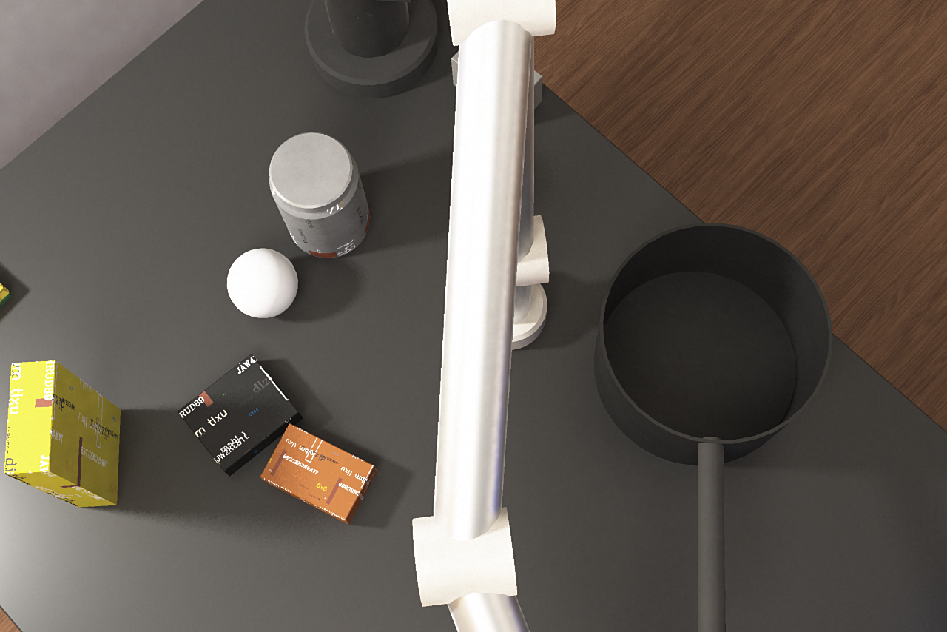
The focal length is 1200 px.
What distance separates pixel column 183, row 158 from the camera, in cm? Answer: 122.3
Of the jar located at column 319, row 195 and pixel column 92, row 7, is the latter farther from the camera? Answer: Yes
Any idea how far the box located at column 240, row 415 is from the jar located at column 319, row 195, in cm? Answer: 22.0
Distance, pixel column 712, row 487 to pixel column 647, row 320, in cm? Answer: 21.9
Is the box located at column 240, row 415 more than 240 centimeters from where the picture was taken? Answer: No
